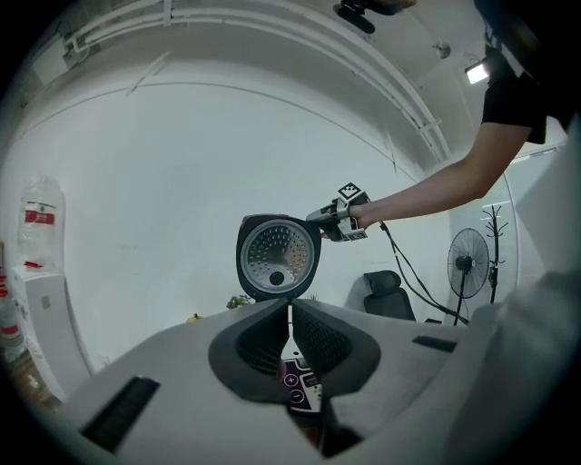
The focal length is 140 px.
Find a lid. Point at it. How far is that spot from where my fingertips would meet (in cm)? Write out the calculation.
Where the fingertips would meet: pixel (299, 294), depth ≈ 11.0 cm
Lid: pixel (277, 257), depth ≈ 42.7 cm
Forward = object depth − fingertip depth = 42.7 − 11.0 = 31.7 cm
Right of the fingertips ≈ -4.7 cm
Down from the fingertips ≈ 2.9 cm
Distance = √(forward² + right² + down²) = √(31.7² + (-4.7)² + 2.9²) = 32.2 cm
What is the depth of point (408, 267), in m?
1.161
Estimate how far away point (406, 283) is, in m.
1.105
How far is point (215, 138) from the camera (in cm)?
59.5
